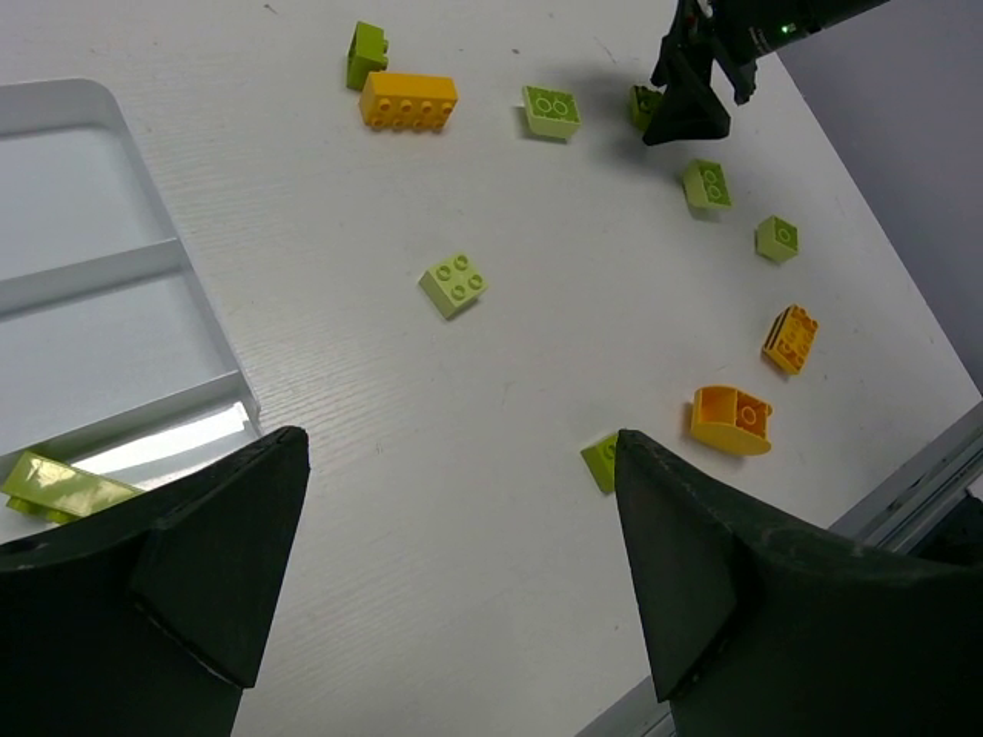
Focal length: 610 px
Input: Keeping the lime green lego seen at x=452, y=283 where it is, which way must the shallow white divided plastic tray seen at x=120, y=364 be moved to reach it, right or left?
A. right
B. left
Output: A. right
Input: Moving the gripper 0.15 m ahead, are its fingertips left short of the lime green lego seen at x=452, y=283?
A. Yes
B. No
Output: A. Yes
